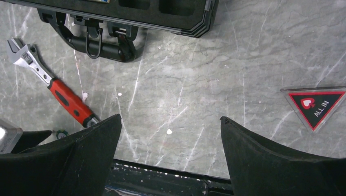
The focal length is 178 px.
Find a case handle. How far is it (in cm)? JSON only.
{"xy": [101, 45], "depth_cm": 26.4}
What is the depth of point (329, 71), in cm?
20.2
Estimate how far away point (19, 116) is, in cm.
41.6
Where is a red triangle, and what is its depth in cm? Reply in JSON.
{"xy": [317, 104], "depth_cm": 20.8}
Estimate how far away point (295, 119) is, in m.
0.23
